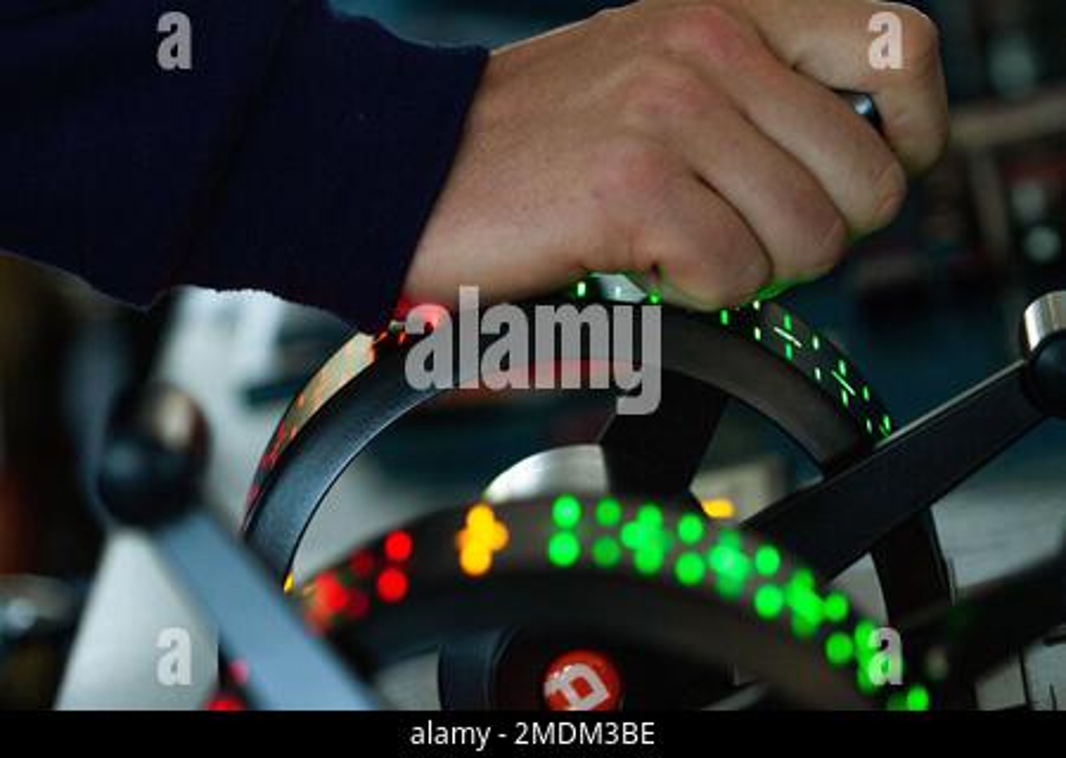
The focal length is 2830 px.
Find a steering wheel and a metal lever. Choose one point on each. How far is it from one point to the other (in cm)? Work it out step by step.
Steering wheel: at (607, 602), depth ≈ 51.1 cm
Metal lever: at (214, 557), depth ≈ 50.5 cm
Difference across the image ≈ 7.1 cm
Depth difference = 51.1 - 50.5 = 0.6 cm
Straight-line distance = sqrt(difference across the image^2 + depth difference^2) = sqrt(7.1^2 + 0.6^2) = 7.1 cm
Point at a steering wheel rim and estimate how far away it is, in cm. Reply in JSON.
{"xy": [685, 356], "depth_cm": 68.7}
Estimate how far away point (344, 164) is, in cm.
72.1
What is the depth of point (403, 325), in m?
0.71
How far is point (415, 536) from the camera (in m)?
0.52
